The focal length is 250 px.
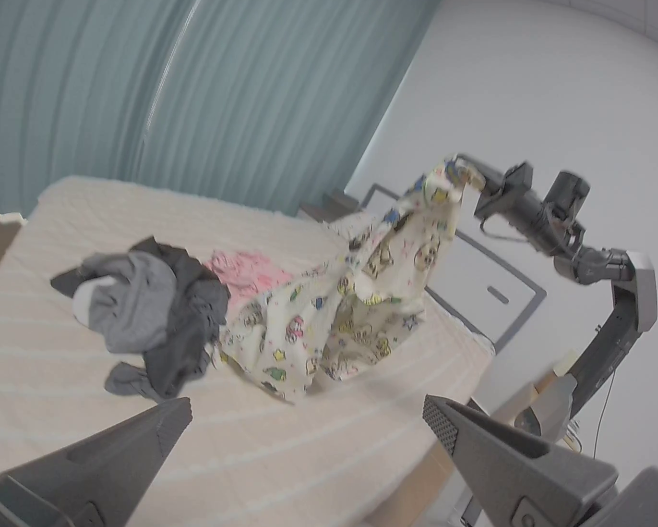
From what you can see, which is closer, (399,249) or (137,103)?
(399,249)

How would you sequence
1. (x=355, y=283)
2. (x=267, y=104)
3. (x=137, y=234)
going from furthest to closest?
1. (x=267, y=104)
2. (x=137, y=234)
3. (x=355, y=283)

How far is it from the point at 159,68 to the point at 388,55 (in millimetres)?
1689

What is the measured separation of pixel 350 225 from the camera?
178.5 cm

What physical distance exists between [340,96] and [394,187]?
31.72 inches

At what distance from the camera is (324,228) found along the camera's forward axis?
1767mm

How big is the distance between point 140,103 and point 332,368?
1560 millimetres

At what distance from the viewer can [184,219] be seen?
2.976ft

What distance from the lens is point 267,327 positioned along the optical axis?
1.323 ft

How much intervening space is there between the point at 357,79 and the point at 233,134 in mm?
1050

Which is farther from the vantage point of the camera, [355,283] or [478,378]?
[478,378]

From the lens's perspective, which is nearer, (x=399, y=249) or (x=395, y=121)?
(x=399, y=249)

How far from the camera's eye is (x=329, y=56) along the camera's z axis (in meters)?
1.446

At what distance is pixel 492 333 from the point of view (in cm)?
131.2

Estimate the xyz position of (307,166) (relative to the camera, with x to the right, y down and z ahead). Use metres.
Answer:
(-0.161, -0.760, 1.891)

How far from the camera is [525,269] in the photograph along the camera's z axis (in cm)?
124.3

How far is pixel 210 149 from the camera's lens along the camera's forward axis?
137.3 centimetres

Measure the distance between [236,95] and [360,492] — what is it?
1809 millimetres

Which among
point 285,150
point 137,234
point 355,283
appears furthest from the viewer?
point 285,150

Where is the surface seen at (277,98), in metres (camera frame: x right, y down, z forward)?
(-0.314, -1.080, 1.437)

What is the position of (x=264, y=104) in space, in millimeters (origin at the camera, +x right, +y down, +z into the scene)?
(-394, -1025, 1410)

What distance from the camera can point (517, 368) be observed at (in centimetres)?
121.1

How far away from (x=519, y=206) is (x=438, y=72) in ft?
6.918
